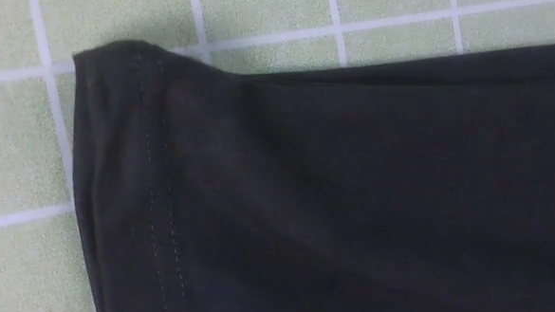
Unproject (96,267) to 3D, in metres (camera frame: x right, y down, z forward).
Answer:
(-0.052, 0.032, 0.248)

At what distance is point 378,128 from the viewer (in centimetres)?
28.4

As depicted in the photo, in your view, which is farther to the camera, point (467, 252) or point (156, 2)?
point (467, 252)

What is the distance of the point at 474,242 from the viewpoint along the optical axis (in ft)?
0.986

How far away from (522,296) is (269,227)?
0.335 feet

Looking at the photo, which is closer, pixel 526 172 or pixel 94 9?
pixel 94 9

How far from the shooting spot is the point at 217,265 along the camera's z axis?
262 mm

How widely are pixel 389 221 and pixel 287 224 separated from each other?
1.54 inches

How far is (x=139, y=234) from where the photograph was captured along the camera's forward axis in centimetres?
25.0

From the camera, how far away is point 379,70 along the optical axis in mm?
287

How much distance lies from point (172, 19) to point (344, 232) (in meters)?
0.087

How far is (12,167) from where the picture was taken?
0.241 meters

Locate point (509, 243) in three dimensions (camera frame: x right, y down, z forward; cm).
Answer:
(8.4, 3.2, 30.7)

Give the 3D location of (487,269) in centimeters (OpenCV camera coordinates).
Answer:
(7.4, 4.0, 30.0)

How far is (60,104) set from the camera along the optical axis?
24.7cm

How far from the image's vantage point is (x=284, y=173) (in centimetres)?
26.8

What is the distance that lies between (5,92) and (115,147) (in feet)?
0.108

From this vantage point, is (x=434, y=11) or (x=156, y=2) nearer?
(x=156, y=2)

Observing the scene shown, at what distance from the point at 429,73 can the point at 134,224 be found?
0.376 ft

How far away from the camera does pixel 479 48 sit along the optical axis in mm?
306
